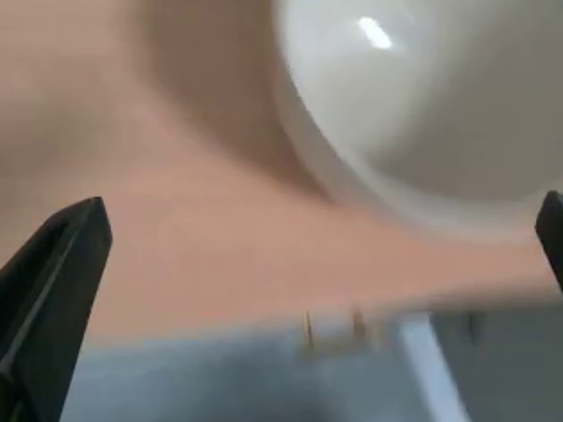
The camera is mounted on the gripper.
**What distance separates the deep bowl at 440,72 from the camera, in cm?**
The depth of the deep bowl at 440,72 is 28.5cm.

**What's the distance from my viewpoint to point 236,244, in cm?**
Point 236,244 lies at roughly 24.1cm from the camera.

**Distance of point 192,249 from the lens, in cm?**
Point 192,249 lies at roughly 23.4cm from the camera.

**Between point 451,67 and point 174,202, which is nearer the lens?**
Between point 174,202 and point 451,67, the lens is nearest to point 174,202.

